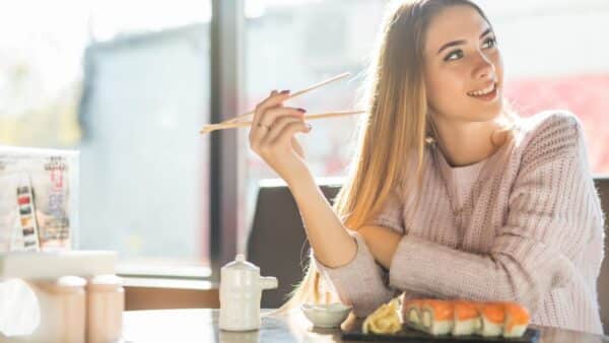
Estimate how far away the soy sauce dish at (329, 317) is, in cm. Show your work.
Edge pixels: (301, 310), (351, 309)
Physical size: about 8.5 cm
Size in the image = sqrt((351 - 301)^2 + (310 - 309)^2) = 50 px
Focal length: about 810 px
Distance from the camera = focal length * physical size / size in the image = 810 * 8.5 / 50 = 137.7 cm
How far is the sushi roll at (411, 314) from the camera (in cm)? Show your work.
Edge pixels: (413, 298), (412, 327)
Physical size: about 4.6 cm
Size in the image = sqrt((413 - 412)^2 + (327 - 298)^2) = 29 px
Distance from the camera = focal length * physical size / size in the image = 810 * 4.6 / 29 = 128.5 cm
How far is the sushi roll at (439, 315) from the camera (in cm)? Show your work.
Edge pixels: (437, 299), (437, 335)
Physical size: about 5.6 cm
Size in the image = 335 - 299 = 36 px
Distance from the camera = focal length * physical size / size in the image = 810 * 5.6 / 36 = 126.0 cm
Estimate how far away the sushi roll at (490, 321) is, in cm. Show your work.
Edge pixels: (492, 302), (492, 337)
Physical size: about 5.2 cm
Size in the image = 337 - 302 = 35 px
Distance from the camera = focal length * physical size / size in the image = 810 * 5.2 / 35 = 120.3 cm
